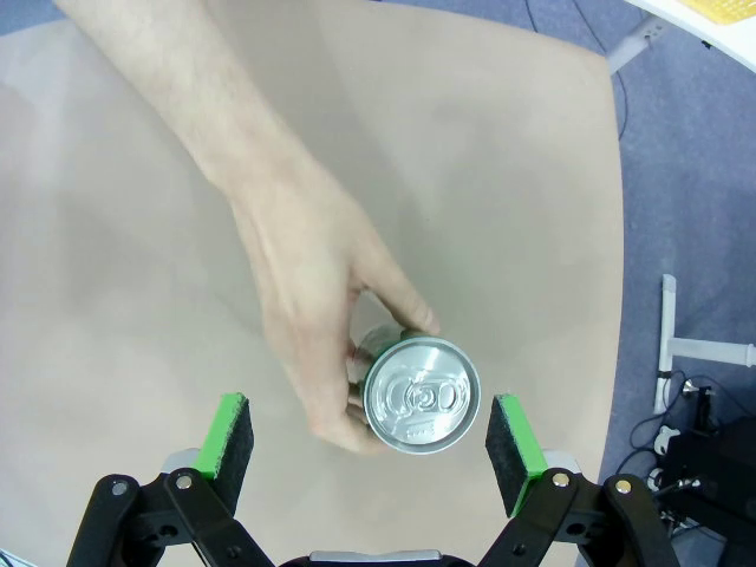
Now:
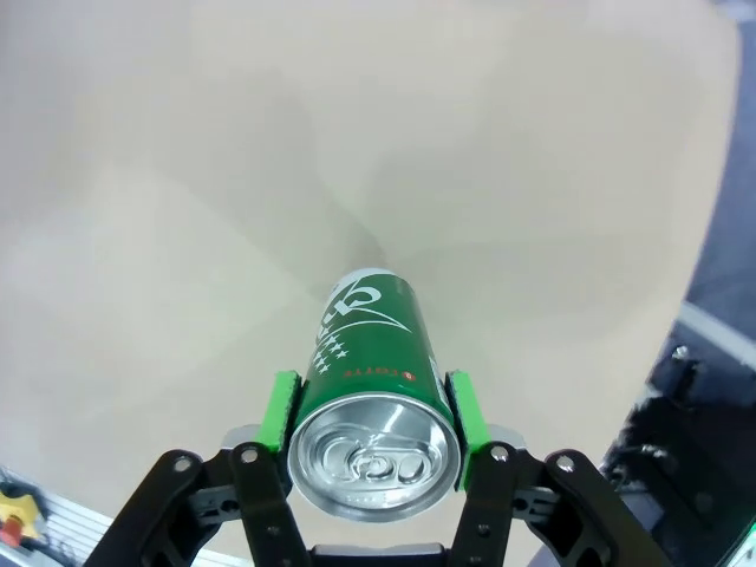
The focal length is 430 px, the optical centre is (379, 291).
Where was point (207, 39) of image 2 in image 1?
[186, 170]
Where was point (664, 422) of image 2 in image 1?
[693, 453]
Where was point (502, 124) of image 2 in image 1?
[415, 189]
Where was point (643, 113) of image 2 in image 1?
[529, 149]
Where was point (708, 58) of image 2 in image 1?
[575, 87]
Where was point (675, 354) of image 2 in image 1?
[686, 389]
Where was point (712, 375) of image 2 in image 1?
[728, 394]
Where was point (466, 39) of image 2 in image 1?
[373, 134]
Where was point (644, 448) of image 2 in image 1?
[680, 483]
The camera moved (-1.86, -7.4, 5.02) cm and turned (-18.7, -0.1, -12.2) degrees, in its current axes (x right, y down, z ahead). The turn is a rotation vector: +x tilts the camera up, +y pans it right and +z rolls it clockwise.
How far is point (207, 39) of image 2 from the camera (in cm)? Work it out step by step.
Match in image 1: (186, 170)
Lens distortion: too large to triangulate
Depth ≈ 21.6 cm
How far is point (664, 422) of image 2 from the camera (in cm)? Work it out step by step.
Match in image 1: (693, 453)
Lens distortion: too large to triangulate
Depth ≈ 119.7 cm
